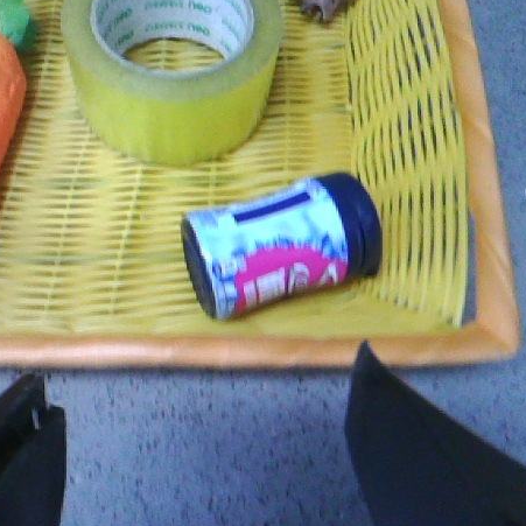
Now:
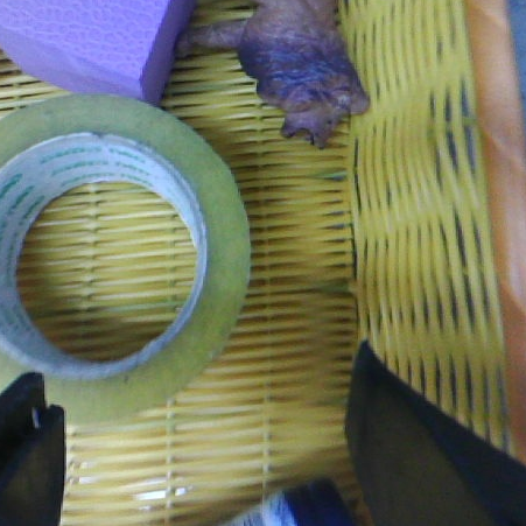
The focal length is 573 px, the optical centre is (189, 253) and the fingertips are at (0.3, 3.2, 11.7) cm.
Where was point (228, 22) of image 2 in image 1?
out of view
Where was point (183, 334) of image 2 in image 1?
[236, 60]
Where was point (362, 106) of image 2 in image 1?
out of view
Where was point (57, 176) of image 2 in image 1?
[147, 12]
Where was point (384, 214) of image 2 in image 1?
[371, 49]
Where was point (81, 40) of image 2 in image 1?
out of view
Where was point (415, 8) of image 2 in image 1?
out of view
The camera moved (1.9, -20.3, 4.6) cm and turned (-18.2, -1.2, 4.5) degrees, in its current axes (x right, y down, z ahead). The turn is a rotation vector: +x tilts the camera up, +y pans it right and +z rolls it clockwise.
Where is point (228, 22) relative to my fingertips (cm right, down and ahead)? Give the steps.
In image 1: out of view, so can't triangulate
Depth ~ 23.5 cm
Right of the camera = (x - centre x) * depth / focal length = (228 - 189) * 23.5 / 573 = 1.6 cm
Down from the camera = (y - centre y) * depth / focal length = (22 - 253) * 23.5 / 573 = -9.5 cm
From the fingertips = (right, down, depth) - fingertips = (1.6, -9.5, 23.5) - (0.3, 3.2, 11.7) = (1.3, -12.7, 11.8) cm
If I closed now, would that point be between the fingertips? no
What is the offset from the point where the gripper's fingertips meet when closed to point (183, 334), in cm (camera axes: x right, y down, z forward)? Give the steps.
In image 1: (236, 60)
Lens distortion: small
With the camera's turn undone = (236, 60) rotated by (18.2, 1.2, -4.5) degrees = (232, -181)
Parallax in y = -181 - 334 = -515 px
Pixels from centre = -181 - 253 = -434 px
Depth = (focal length * move down - pixels from centre * move ahead) / parallax = (573 * (-20.3) - (-434) * 4.6) / (-515) = (-11631.9 - (-1996.4)) / (-515) = -9635.5 / (-515) = 18.7 cm
Right of the camera = (x - centre x) * depth / focal length = (183 - 189) * 18.7 / 573 = -0.2 cm
Down from the camera = (y - centre y) * depth / focal length = (334 - 253) * 18.7 / 573 = 2.6 cm
From the fingertips = (right, down, depth) - fingertips = (-0.2, 2.6, 18.7) - (0.3, 3.2, 11.7) = (-0.5, -0.6, 7.0) cm
If I closed now, would that point be between the fingertips? no
